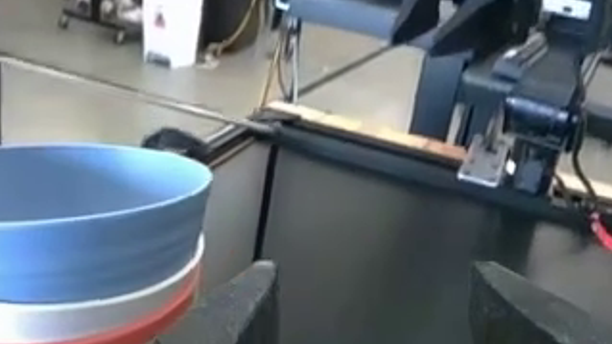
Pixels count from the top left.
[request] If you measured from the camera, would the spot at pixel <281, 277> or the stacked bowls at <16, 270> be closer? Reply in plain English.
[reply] I'd say the stacked bowls at <16, 270>.
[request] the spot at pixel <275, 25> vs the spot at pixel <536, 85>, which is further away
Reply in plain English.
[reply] The spot at pixel <275, 25> is deeper.
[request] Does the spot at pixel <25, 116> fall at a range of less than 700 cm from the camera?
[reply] yes
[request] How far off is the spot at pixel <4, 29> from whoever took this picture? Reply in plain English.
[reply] Somewhere near 458.5 cm.
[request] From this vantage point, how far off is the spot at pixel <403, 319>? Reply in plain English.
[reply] The depth is 51.0 cm.
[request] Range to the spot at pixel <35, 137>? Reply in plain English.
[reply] That's 292.4 cm.
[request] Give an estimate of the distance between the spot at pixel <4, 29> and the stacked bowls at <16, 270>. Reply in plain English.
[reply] They're about 496.6 cm apart.
